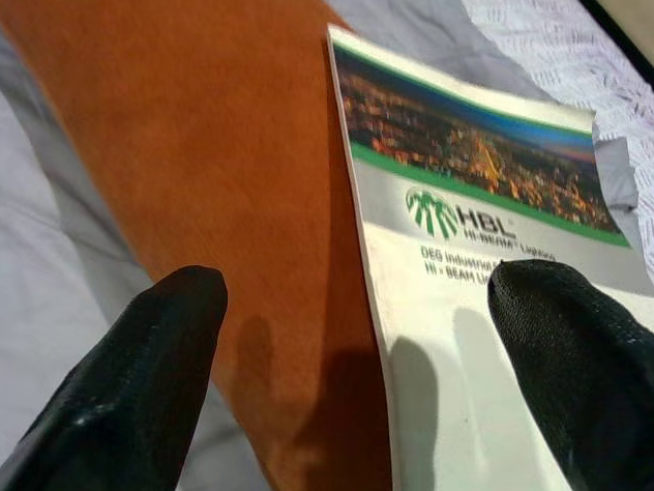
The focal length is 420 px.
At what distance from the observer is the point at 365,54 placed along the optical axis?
217 mm

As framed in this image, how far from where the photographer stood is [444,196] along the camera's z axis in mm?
194

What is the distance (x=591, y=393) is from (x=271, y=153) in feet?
0.497

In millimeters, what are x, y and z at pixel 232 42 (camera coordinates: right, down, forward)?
(-47, -100, 206)

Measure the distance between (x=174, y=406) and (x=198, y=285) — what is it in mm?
25

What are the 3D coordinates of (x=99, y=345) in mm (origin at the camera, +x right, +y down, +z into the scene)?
(-37, 16, 67)

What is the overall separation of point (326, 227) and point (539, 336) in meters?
0.106

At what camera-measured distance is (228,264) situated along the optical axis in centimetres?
16.1

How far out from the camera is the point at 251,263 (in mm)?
162

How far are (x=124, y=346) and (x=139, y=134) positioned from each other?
0.147 m

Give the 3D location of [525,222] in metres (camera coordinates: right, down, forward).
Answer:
(0.098, -0.012, 0.205)

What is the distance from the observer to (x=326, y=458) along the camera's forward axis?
0.137 metres

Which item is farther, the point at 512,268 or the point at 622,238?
the point at 622,238

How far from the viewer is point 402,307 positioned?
149 millimetres

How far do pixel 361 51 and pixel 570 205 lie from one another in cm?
13.9

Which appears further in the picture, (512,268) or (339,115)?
(339,115)

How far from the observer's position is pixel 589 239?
0.212m

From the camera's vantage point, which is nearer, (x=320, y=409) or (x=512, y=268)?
(x=512, y=268)

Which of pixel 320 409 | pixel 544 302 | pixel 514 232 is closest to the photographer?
pixel 544 302

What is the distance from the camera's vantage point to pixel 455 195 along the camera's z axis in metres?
0.197

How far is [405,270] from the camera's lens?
0.525ft

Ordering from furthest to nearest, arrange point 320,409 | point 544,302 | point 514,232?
point 514,232, point 320,409, point 544,302

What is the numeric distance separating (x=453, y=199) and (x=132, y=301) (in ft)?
0.509
